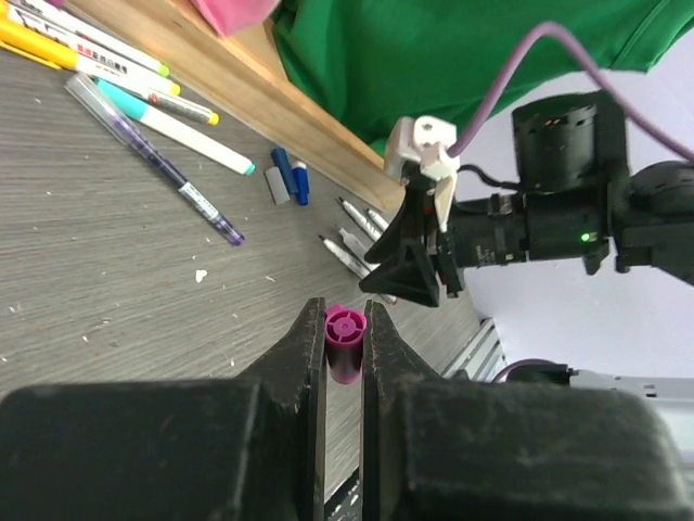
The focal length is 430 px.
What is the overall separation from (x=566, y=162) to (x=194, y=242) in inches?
10.05

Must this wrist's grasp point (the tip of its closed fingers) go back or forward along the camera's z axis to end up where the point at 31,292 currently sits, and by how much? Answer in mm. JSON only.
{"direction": "forward", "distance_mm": 53}

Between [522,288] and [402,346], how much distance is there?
0.683 m

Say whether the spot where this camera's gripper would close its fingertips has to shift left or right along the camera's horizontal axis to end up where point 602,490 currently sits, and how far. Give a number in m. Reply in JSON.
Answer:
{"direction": "right", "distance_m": 0.020}

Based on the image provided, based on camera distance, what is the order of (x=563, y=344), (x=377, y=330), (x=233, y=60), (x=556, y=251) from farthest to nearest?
(x=563, y=344) > (x=556, y=251) > (x=233, y=60) > (x=377, y=330)

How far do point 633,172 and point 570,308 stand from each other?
0.754 ft

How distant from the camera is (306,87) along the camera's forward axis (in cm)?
43.0

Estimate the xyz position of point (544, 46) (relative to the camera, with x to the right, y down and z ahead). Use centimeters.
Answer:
(15.0, -16.4, 31.9)

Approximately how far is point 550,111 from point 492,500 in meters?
0.298

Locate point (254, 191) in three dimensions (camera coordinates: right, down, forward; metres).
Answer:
(-0.077, -0.058, 0.349)

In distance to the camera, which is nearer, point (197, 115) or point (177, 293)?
point (177, 293)

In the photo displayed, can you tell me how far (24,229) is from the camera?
8.13 inches

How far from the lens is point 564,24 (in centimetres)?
30.8

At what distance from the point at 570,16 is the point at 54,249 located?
1.205ft

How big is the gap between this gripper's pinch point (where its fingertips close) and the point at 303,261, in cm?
23.1

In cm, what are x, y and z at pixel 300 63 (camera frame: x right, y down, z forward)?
(-4.7, -19.7, 42.0)

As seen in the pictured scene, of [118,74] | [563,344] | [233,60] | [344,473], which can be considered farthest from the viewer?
[563,344]

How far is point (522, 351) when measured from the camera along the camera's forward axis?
0.756 meters

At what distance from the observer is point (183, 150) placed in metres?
0.300

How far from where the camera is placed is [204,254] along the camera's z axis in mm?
291

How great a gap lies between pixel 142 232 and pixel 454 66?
28.3 centimetres

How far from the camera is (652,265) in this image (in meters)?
0.294

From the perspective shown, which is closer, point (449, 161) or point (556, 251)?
point (449, 161)

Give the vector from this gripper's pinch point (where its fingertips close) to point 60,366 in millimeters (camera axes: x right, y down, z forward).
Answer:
(-137, 34, 54)

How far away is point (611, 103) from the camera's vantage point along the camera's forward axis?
0.272 meters

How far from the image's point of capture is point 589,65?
30.6 cm
